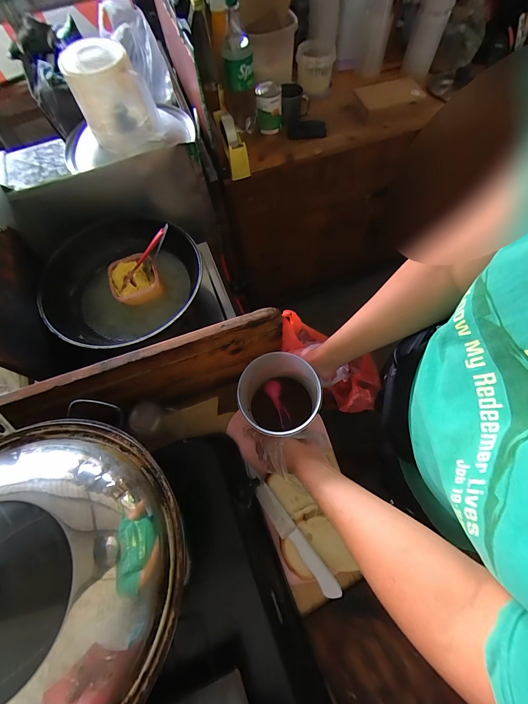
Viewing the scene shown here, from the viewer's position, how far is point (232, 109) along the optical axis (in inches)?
33.46

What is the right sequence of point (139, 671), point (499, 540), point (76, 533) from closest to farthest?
point (499, 540) → point (139, 671) → point (76, 533)

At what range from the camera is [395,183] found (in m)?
1.062

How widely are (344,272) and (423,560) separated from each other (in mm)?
1261

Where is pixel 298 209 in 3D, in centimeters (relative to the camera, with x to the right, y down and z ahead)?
(12.1, -50.4, 102.4)

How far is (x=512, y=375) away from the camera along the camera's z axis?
0.242m

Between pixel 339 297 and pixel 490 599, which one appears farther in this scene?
pixel 339 297

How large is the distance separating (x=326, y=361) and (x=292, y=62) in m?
0.956

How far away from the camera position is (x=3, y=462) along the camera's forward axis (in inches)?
13.85

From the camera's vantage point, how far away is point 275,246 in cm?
113.7

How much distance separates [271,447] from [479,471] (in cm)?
29.8

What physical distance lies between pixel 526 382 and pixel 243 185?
84.5 centimetres

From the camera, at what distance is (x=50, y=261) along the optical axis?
2.064ft

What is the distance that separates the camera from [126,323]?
700 mm

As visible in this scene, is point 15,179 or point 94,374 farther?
point 15,179

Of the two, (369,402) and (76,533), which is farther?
(369,402)

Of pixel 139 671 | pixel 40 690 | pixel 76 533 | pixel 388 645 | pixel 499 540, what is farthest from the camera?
pixel 388 645

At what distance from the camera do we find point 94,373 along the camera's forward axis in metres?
0.416

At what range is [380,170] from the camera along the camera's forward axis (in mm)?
994

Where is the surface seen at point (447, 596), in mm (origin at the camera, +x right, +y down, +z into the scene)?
(157, 210, 249)

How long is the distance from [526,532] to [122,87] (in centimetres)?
92.0

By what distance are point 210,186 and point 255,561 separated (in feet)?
2.721

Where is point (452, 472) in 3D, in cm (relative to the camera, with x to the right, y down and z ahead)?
(18.4, 11.8, 28.3)
